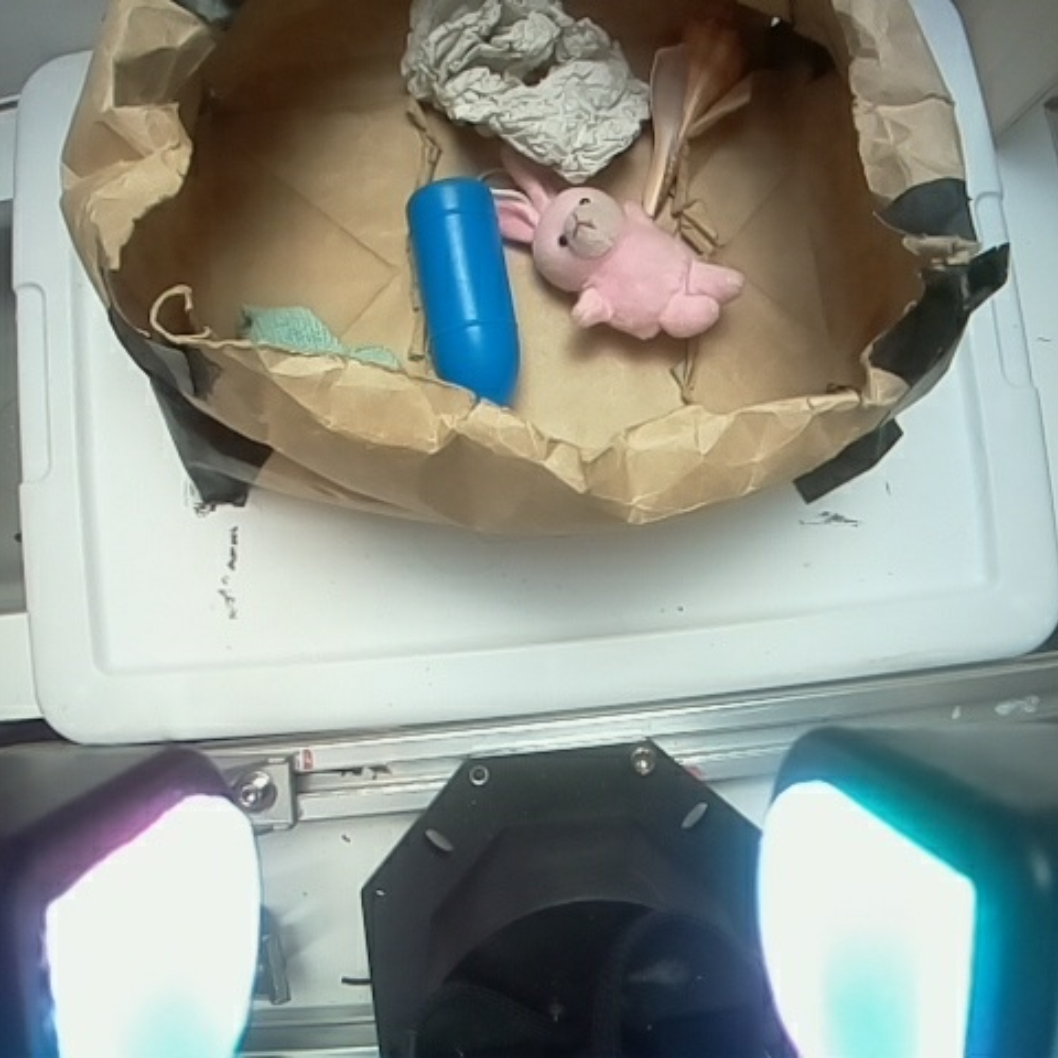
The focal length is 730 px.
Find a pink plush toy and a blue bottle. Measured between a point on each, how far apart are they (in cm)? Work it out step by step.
Pink plush toy: pixel (640, 281), depth: about 26.3 cm
Blue bottle: pixel (463, 287), depth: about 25.9 cm
Gap across the image: about 6.4 cm
Depth gap = 26.3 - 25.9 = 0.4 cm
Total distance = sqrt(gap across the image^2 + depth gap^2) = sqrt(6.4^2 + 0.4^2) = 6.4 cm
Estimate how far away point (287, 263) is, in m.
0.290
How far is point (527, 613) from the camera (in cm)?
28.5
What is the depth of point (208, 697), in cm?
28.0
